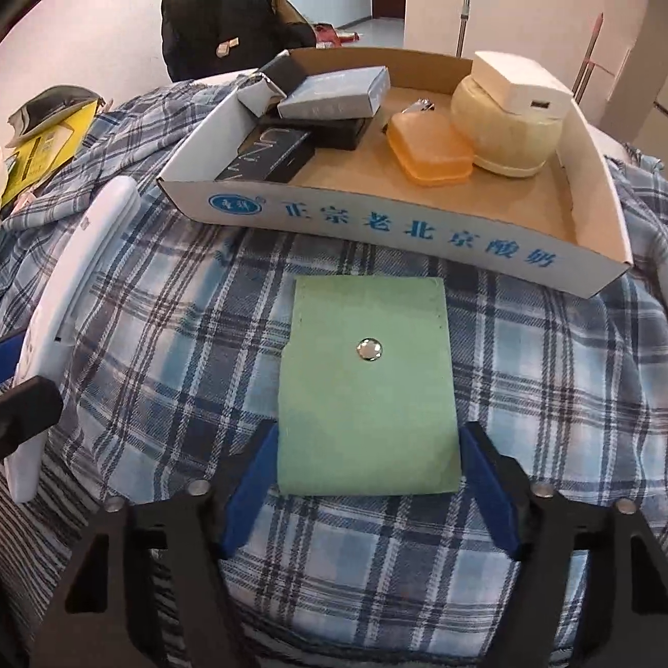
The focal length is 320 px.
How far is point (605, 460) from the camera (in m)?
0.114
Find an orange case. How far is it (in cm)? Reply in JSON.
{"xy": [430, 148], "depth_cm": 15.3}
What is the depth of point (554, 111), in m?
0.119
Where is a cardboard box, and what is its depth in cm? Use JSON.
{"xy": [393, 221], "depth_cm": 12.7}
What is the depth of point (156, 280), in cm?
15.1
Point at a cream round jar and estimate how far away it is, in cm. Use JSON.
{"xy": [512, 133], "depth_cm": 13.5}
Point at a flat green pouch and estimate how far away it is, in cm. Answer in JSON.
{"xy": [368, 390], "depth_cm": 12.6}
